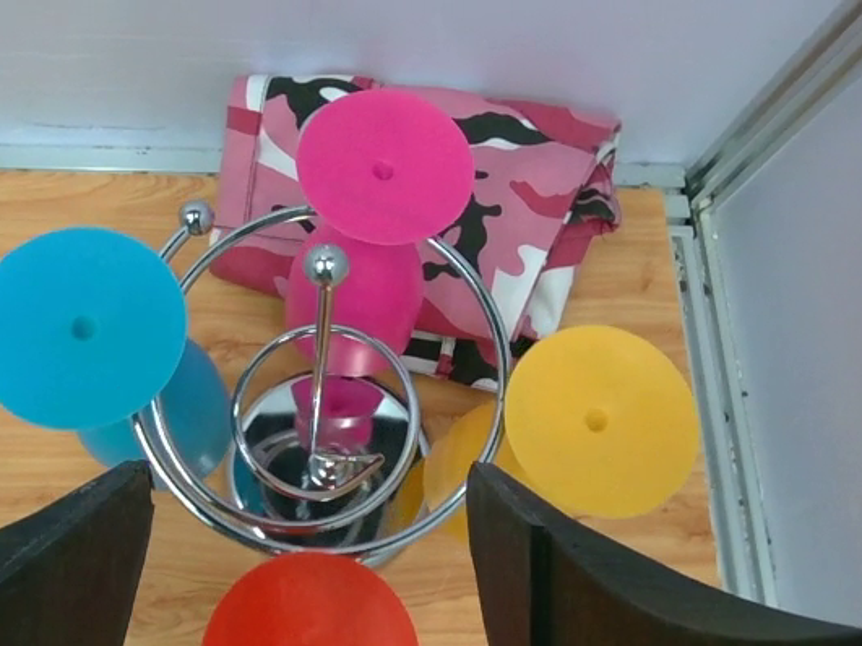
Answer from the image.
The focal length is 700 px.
* **hand lateral shift for the pink camouflage pouch (metres; use signs: + is right):** 0.15
* **the pink camouflage pouch offset from fingertips along pointing direction (metres):** 0.31
